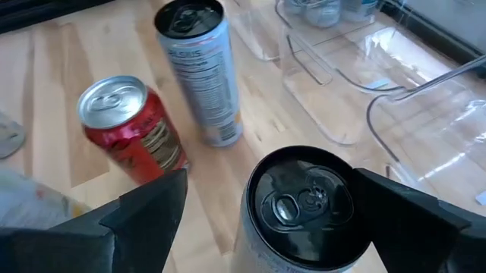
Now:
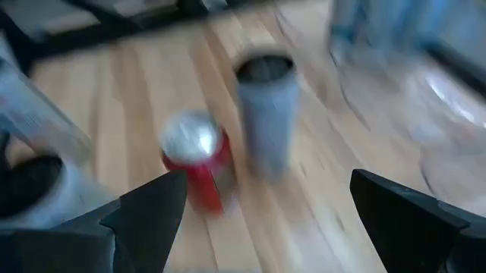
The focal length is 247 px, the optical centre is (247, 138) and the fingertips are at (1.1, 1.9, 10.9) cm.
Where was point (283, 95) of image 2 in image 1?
[216, 46]
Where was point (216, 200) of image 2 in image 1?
[154, 167]
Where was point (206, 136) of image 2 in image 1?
[129, 98]
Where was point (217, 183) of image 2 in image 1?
[152, 150]
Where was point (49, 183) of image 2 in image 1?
out of view
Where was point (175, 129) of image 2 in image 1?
[92, 94]
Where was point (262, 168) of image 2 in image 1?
[213, 138]
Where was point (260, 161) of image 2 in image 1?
[209, 131]
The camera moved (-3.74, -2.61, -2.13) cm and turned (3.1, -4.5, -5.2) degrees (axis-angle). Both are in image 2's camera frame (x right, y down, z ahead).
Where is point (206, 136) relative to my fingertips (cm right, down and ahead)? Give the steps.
In image 1: (129, 98)
Lens distortion: small
Corrected for the turn = (129, 98) rotated by (-3.1, 4.5, 5.2) degrees = (156, 103)
Parallax in x = 156 - 206 = -50 px
Pixels from centre = 156 - 247 = -91 px
Depth = (focal length · move right - pixels from centre · move ahead) / parallax = (247 · (-3.74) - (-91) · (-2.13)) / (-50) = (-923.78 - 193.83) / (-50) = -1117.61 / (-50) = 22.4 cm
Right of the camera = (x - centre x) · depth / focal length = (206 - 247) · 22.4 / 247 = -3.7 cm
Down from the camera = (y - centre y) · depth / focal length = (136 - 138) · 22.4 / 247 = -0.2 cm
From the fingertips = (right, down, depth) - fingertips = (-3.7, -0.2, 22.4) - (1.1, 1.9, 10.9) = (-4.8, -2.1, 11.5) cm
Would the fingertips close on that exact spot? no
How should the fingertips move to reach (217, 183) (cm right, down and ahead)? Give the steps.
In image 1: (152, 150)
Lens distortion: small
Corrected for the turn = (152, 150) rotated by (-3.1, 4.5, 5.2) degrees = (172, 155)
Parallax in x = 172 - 217 = -45 px
Pixels from centre = 172 - 247 = -75 px
Depth = (focal length · move right - pixels from centre · move ahead) / parallax = (247 · (-3.74) - (-75) · (-2.13)) / (-45) = (-923.78 - 159.75) / (-45) = -1083.53 / (-45) = 24.1 cm
Right of the camera = (x - centre x) · depth / focal length = (217 - 247) · 24.1 / 247 = -2.9 cm
Down from the camera = (y - centre y) · depth / focal length = (183 - 138) · 24.1 / 247 = 4.4 cm
From the fingertips = (right, down, depth) - fingertips = (-2.9, 4.4, 24.1) - (1.1, 1.9, 10.9) = (-4.0, 2.5, 13.2) cm
Would the fingertips close on that exact spot? no
